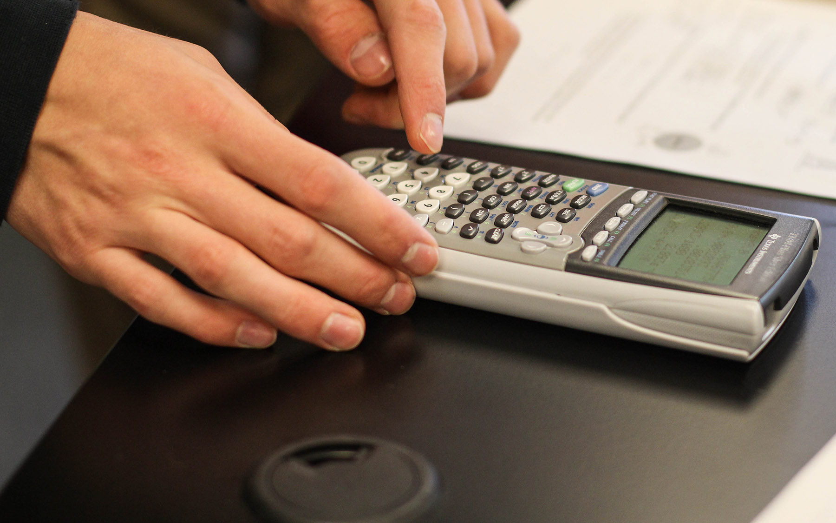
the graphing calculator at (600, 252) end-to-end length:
17cm
